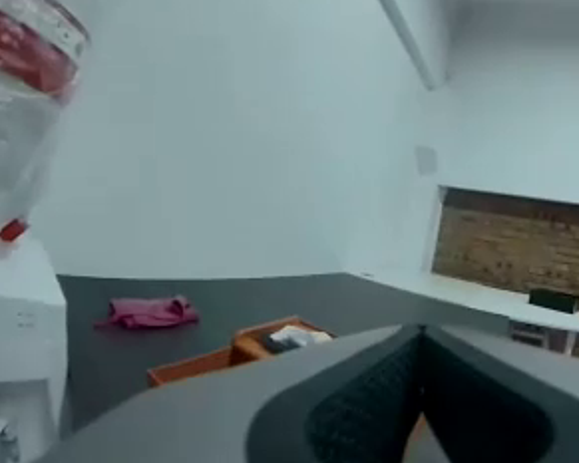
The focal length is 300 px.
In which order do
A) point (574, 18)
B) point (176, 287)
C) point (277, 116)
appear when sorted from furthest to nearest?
point (574, 18), point (277, 116), point (176, 287)

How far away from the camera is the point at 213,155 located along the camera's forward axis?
0.807 metres

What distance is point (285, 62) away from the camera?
872mm

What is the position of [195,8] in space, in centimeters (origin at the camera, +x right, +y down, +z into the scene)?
(-26.3, -50.2, 64.0)

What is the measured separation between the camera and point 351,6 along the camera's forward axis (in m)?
0.986

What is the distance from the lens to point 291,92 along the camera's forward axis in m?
0.925

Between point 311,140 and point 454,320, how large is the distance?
77.2 centimetres

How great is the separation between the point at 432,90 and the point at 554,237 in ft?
4.224

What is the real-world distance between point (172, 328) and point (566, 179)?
1948 millimetres

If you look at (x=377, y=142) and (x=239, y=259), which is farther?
(x=377, y=142)

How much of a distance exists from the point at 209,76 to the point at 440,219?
1.687 meters

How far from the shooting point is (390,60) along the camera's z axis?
1274 mm

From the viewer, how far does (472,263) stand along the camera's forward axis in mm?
1705

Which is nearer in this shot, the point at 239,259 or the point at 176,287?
the point at 176,287

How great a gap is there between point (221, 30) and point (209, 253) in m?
0.573

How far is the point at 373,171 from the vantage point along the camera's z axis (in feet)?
4.548

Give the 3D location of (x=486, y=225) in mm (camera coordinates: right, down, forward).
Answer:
(1237, -8, 1649)

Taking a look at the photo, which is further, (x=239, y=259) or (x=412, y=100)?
(x=412, y=100)

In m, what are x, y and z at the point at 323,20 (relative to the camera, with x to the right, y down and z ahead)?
(0.065, -0.729, 0.918)

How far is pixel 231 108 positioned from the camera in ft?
2.633

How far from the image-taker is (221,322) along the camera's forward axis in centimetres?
61.9

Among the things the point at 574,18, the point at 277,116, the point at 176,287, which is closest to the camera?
the point at 176,287

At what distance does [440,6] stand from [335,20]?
1.108 m
